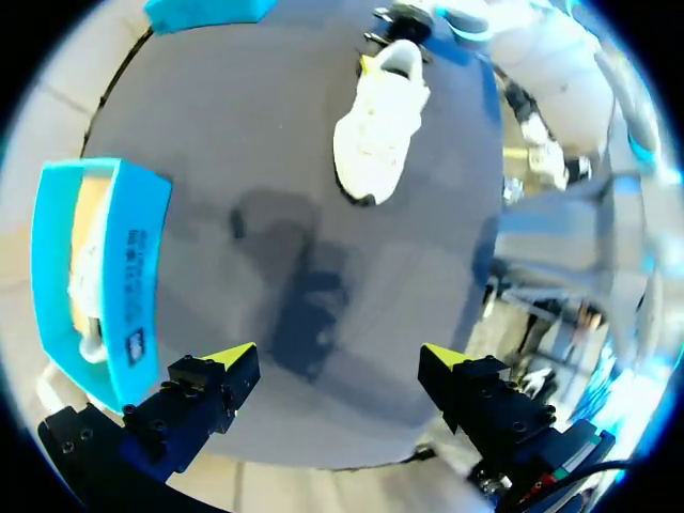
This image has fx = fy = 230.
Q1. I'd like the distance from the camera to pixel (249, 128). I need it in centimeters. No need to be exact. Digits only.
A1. 29

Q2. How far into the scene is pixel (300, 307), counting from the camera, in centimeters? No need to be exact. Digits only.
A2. 34

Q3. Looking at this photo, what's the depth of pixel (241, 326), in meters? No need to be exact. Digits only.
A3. 0.33

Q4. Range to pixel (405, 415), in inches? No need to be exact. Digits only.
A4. 17

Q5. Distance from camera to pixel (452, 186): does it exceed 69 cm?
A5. No

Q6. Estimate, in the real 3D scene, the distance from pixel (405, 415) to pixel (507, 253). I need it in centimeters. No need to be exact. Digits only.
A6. 67

